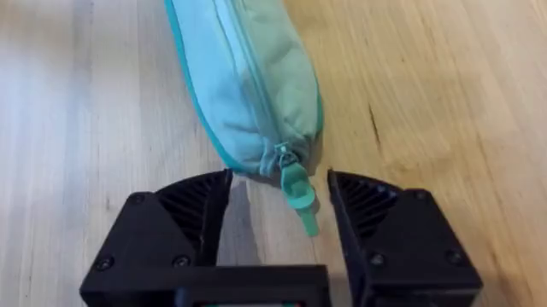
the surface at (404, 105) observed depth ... 231 mm
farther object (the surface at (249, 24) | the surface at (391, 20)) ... the surface at (391, 20)
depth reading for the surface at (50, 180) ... 256 mm
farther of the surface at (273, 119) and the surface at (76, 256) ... the surface at (76, 256)
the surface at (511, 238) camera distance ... 197 mm
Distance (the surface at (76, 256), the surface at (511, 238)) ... 302 mm
